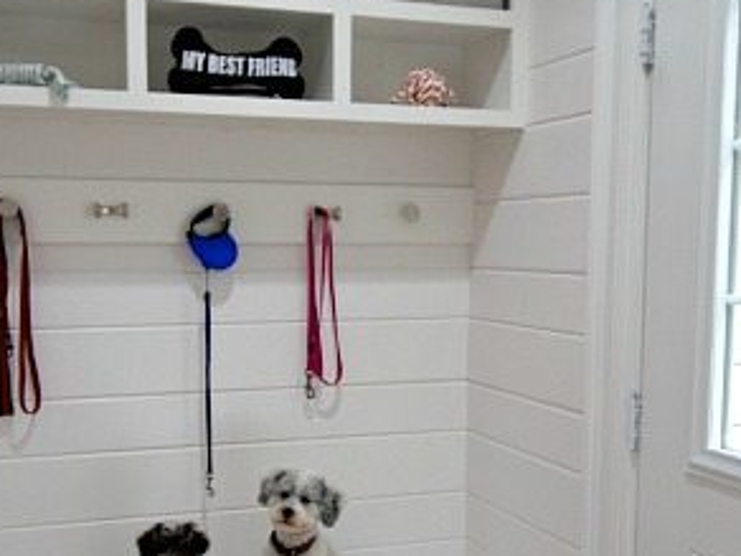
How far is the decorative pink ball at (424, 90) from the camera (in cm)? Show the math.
Edges: (394, 97), (454, 97)
Physical size ≈ 13.3 cm
Size in the image = 454 - 394 = 60 px
Focal length ≈ 990 px
Distance = focal length × physical size / size in the image = 990 × 13.3 / 60 = 219.4 cm
